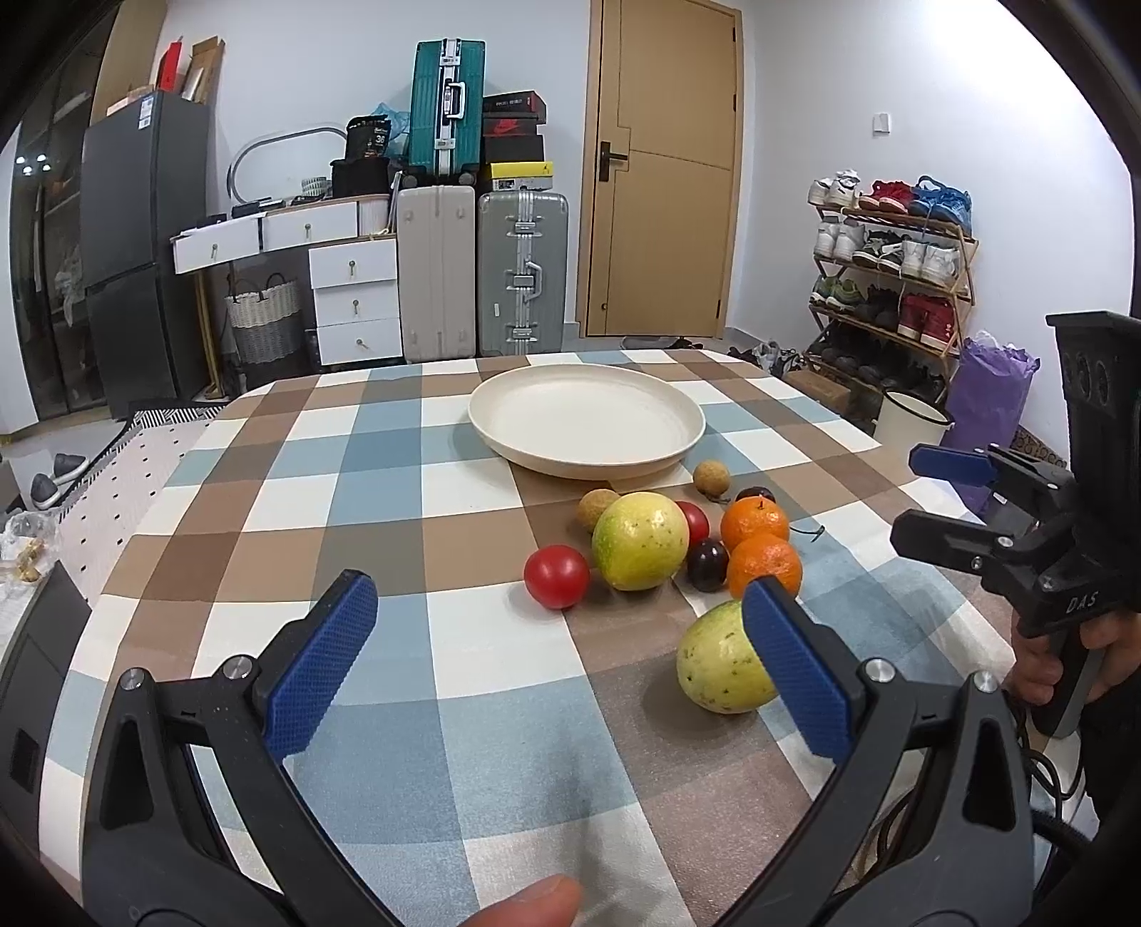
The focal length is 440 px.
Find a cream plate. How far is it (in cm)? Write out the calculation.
Position in the image: (560, 420)
Edges: (471, 421), (704, 421)
Apparent size = 704 − 471 = 233 px
Physical size ≈ 23.5 cm
Depth = focal length × physical size ÷ apparent size = 440 × 23.5 ÷ 233 = 44.4 cm
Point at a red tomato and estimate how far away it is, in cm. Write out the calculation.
Position in the image: (556, 574)
Edges: (523, 577), (589, 577)
Apparent size = 589 − 523 = 66 px
Physical size ≈ 3.8 cm
Depth = focal length × physical size ÷ apparent size = 440 × 3.8 ÷ 66 = 25.3 cm
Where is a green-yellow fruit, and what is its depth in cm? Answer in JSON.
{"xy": [722, 674], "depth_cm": 16.7}
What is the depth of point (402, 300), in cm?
177.4
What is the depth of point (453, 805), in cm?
14.1
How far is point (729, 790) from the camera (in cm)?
14.9
